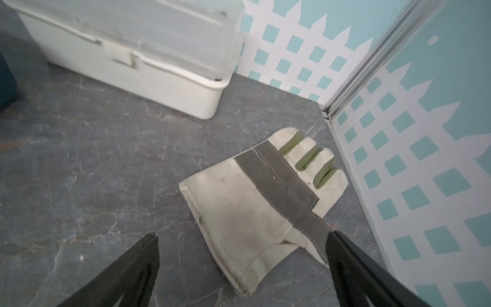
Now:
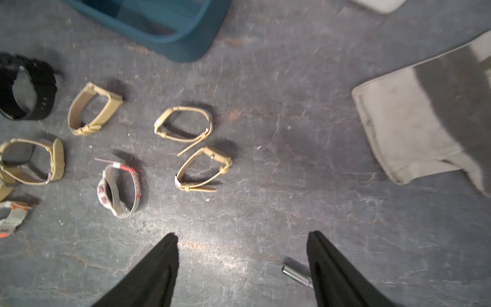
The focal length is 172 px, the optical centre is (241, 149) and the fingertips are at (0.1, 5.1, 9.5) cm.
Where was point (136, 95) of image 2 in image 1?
out of view
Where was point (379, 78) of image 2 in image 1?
[206, 170]
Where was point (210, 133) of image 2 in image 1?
out of view
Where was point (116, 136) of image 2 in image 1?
out of view
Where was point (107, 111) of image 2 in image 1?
out of view
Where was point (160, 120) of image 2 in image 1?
out of view
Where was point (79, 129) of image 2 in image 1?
out of view
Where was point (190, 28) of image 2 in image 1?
out of view
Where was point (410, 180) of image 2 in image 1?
[257, 283]
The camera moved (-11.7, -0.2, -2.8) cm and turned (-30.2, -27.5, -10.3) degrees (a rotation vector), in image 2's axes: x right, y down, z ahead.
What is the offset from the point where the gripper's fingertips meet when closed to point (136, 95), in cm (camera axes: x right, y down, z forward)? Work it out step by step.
In image 1: out of view, so can't triangulate
Depth ≈ 25.0 cm
Right of the camera ≈ -15.3 cm
Down from the camera ≈ -7.3 cm
Offset = (right, down, depth) - fingertips = (-15.3, -7.3, 25.0) - (0.1, 5.1, 9.5) = (-15.4, -12.4, 15.5) cm
Between the fingers? no
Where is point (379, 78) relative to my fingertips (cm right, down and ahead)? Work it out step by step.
In image 1: (206, 170)
Lens distortion: small
Without the rotation = (206, 170) rotated by (30.2, 27.5, 10.3) degrees = (298, 74)
Parallax in x = 298 - 379 = -81 px
Pixels from centre = 298 - 241 = 57 px
Depth = (focal length * move right - pixels from centre * move ahead) / parallax = (172 * (-11.7) - 57 * (-2.8)) / (-81) = (-2012.4 - (-159.6)) / (-81) = -1852.8 / (-81) = 22.9 cm
Right of the camera ≈ 18.4 cm
Down from the camera ≈ -8.8 cm
Offset = (right, down, depth) - fingertips = (18.4, -8.8, 22.9) - (0.1, 5.1, 9.5) = (18.3, -13.9, 13.4) cm
Between the fingers? no
